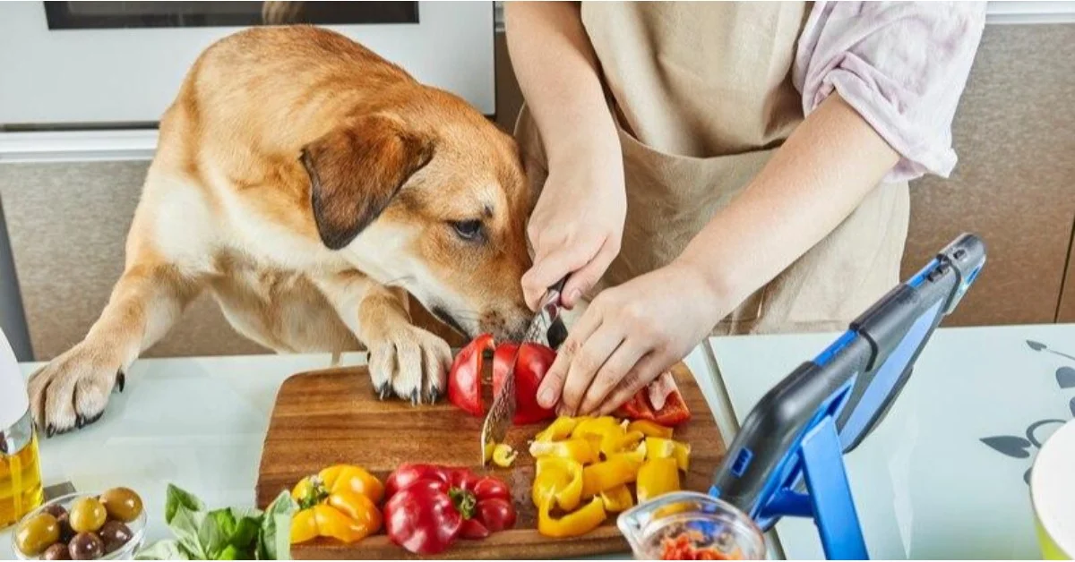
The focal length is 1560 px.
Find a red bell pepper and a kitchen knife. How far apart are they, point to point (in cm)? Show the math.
Red bell pepper: at (442, 506), depth ≈ 111.6 cm
Kitchen knife: at (507, 387), depth ≈ 125.6 cm
Difference across the image ≈ 8.7 cm
Depth difference = 125.6 - 111.6 = 14.0 cm
Total distance = sqrt(difference across the image^2 + depth difference^2) = sqrt(8.7^2 + 14.0^2) = 16.5 cm
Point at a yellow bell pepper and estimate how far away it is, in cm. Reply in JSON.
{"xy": [337, 505], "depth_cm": 112.9}
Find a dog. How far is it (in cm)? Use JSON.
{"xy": [313, 219], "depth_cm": 143.0}
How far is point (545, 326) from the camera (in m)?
1.354
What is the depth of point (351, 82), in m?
1.470
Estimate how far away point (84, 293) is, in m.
1.565
